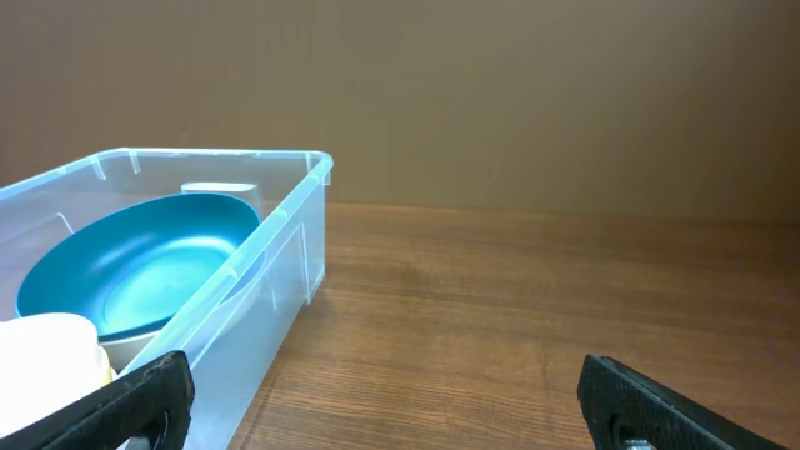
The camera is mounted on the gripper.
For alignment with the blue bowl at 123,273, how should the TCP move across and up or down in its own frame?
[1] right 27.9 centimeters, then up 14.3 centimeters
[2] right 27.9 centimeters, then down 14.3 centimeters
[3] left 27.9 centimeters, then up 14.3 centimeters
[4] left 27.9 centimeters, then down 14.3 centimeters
[4]
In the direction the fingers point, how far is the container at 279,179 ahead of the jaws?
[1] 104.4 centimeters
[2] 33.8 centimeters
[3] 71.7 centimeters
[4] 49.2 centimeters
[2]
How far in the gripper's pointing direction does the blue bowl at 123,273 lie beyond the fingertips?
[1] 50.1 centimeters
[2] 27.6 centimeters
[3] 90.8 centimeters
[2]
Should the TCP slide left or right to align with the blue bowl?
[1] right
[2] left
[2]
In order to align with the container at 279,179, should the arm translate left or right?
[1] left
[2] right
[1]
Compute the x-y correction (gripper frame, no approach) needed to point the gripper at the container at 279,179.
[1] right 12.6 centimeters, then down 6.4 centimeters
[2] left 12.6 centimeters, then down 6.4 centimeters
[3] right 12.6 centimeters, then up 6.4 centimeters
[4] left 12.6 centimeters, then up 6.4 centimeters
[2]
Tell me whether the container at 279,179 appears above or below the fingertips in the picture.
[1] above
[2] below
[1]
